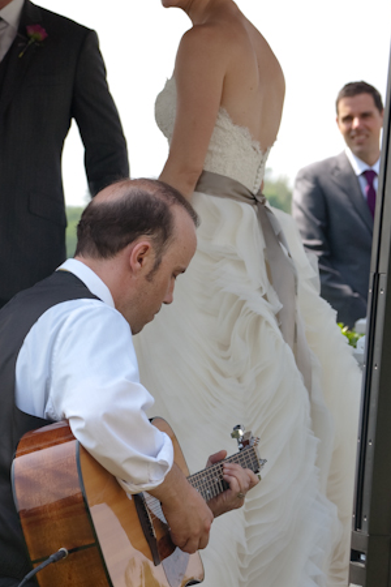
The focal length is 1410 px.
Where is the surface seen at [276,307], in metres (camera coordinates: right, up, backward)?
(0.24, -0.04, -4.23)

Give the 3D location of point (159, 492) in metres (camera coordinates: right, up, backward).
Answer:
(-0.07, -0.39, -2.80)

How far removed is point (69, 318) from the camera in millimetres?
2765

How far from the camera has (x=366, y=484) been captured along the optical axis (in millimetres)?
2240

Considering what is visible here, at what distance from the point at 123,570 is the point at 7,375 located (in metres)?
0.45

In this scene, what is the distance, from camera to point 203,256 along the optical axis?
4.16 meters

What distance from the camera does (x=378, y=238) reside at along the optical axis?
229 cm

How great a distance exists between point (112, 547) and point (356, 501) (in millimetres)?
601

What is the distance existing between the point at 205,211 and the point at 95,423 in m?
1.67

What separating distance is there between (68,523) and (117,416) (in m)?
0.23

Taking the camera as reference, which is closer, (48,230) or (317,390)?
(317,390)

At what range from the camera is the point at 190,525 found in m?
2.86

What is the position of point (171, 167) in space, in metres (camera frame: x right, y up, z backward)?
(-0.07, 0.38, -4.19)

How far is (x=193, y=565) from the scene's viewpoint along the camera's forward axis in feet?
9.84

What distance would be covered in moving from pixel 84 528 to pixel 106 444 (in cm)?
17

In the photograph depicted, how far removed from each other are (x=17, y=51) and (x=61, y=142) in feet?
1.25

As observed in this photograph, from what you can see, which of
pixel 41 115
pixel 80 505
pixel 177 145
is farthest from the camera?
pixel 41 115

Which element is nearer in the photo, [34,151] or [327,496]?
[327,496]

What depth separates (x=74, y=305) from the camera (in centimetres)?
280

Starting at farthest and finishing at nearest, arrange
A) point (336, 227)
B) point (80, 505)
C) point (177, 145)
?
point (336, 227) > point (177, 145) > point (80, 505)

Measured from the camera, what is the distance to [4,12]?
526 cm

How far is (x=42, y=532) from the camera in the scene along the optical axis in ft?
8.81

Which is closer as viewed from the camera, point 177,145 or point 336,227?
point 177,145
